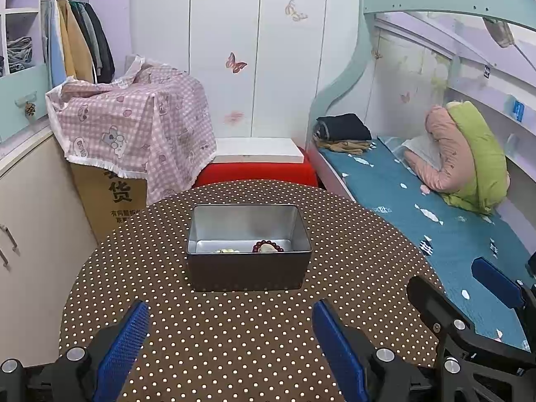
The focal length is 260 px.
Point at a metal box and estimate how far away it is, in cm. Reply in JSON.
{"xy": [218, 226], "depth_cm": 37.9}
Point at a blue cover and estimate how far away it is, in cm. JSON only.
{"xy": [423, 215], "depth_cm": 96.1}
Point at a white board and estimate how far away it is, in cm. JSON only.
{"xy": [227, 97], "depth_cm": 146.3}
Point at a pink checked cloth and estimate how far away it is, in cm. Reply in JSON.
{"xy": [147, 125], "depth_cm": 81.4}
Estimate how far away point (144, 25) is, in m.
1.084
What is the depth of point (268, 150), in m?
1.471
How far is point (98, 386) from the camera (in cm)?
6.1
